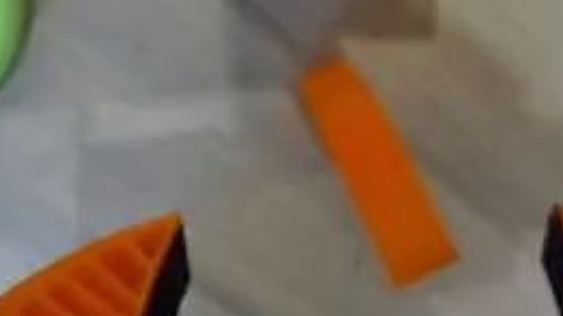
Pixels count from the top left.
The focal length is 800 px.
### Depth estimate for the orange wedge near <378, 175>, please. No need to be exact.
22 centimetres

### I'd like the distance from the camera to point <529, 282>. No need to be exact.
32 centimetres

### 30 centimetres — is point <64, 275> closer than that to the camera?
yes

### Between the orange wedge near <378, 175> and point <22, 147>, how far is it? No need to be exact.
13 centimetres

